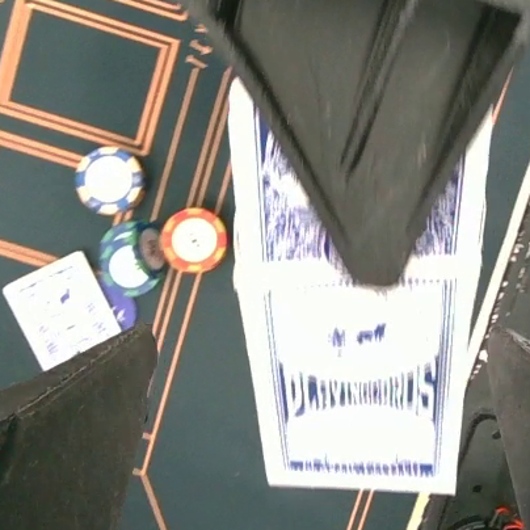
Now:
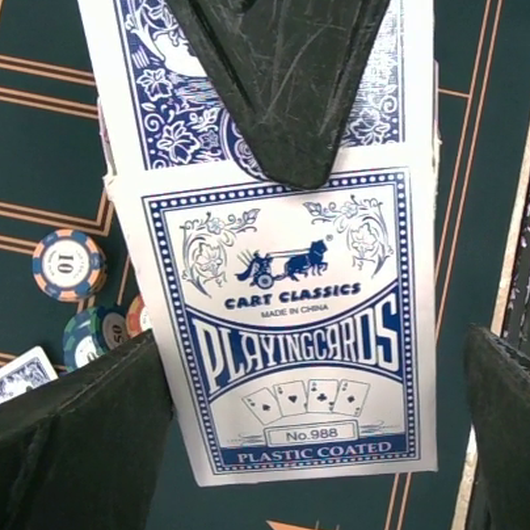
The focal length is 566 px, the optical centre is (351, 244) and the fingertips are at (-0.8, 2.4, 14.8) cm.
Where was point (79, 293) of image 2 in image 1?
[119, 207]
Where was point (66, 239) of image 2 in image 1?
[109, 156]
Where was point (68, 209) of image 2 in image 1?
[112, 127]
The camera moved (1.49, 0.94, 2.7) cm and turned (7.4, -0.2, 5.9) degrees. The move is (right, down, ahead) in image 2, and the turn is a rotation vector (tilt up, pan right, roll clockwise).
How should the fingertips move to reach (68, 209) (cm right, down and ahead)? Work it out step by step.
Match in image 1: (112, 127)
Lens distortion: small
Without the rotation = (112, 127) rotated by (-7.4, 0.2, -5.9) degrees = (111, 226)
Shift in x = 111 − 68 = 43 px
Pixels from centre = 111 − 351 = -240 px
Depth = (focal length × move right − pixels from centre × move ahead) ÷ shift = (566 × 1.49 − (-240) × 2.7) ÷ 43 = (843.34 − (-648)) ÷ 43 = 1491.34 ÷ 43 = 34.7 cm
Right of the camera ≈ -17.5 cm
Down from the camera ≈ -2.2 cm
Offset = (right, down, depth) − fingertips = (-17.5, -2.2, 34.7) − (-0.8, 2.4, 14.8) = (-16.7, -4.6, 19.9) cm
Would closing now pinch that exact spot? no
